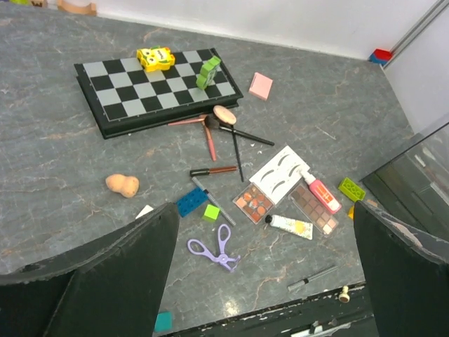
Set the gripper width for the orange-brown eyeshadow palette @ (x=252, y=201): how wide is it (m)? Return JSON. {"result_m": 0.069}
